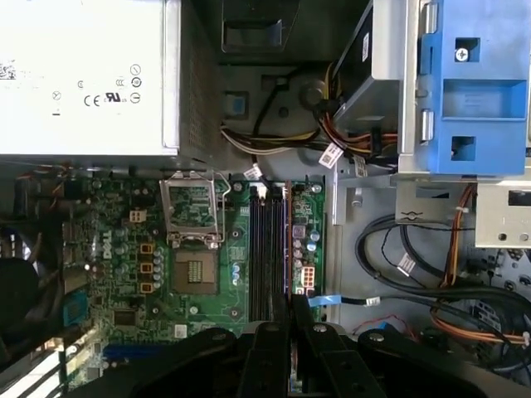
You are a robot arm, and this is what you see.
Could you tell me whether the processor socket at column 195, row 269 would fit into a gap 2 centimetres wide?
no
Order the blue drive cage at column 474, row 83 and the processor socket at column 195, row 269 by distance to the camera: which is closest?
the blue drive cage
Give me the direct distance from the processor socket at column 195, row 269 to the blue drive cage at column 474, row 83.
approximately 25.4 centimetres
